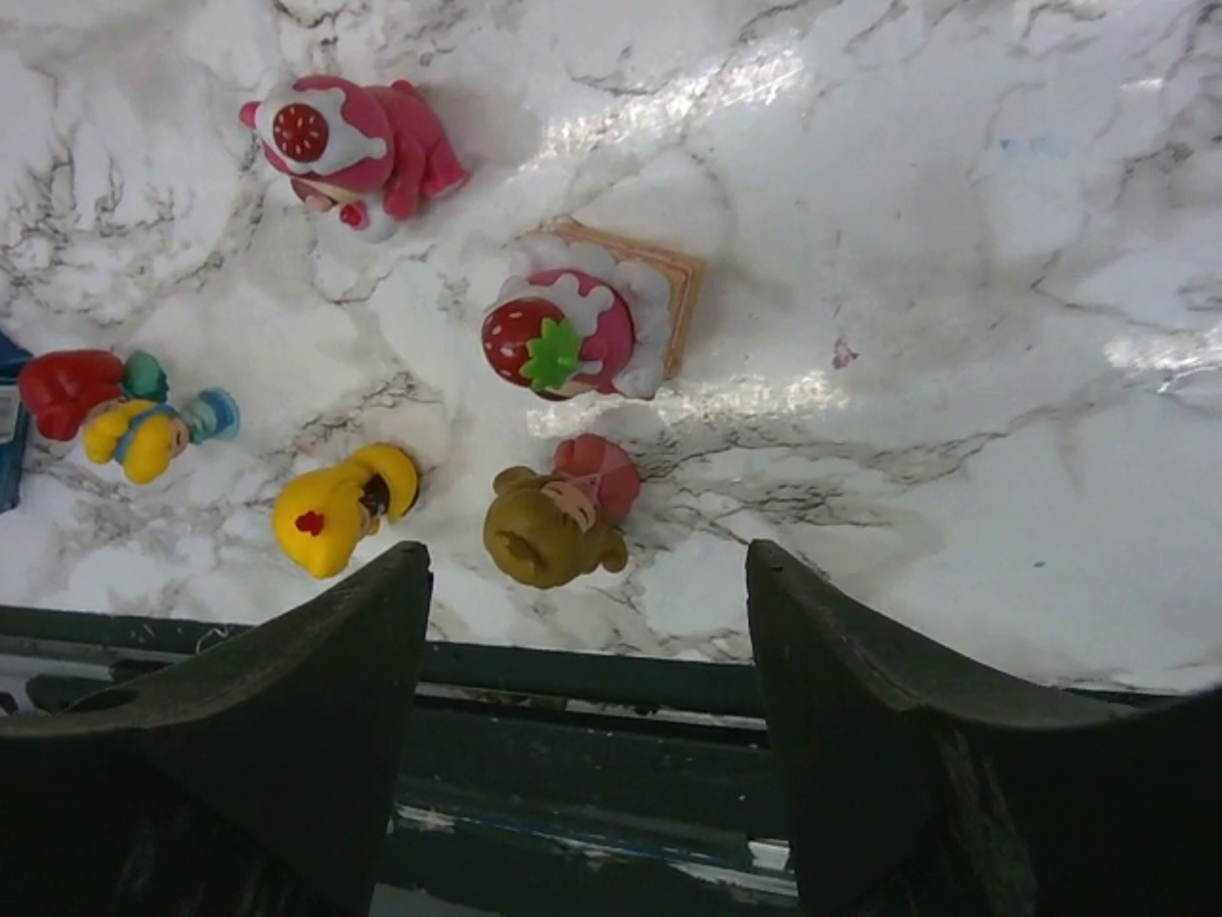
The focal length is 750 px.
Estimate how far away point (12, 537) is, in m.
0.44
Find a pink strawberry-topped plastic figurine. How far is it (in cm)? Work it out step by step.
Position in the image: (367, 151)
Edges: (307, 77), (409, 215)
Span in the image = sqrt((409 - 307)^2 + (215 - 77)^2) = 172 px
Actual span ≈ 4.6 cm
Depth = focal length * actual span / span in the image = 750 * 4.6 / 172 = 20.1 cm
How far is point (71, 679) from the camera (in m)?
0.47
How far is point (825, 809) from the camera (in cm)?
9.5
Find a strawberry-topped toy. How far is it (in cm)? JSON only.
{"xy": [592, 314], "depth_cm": 18.6}
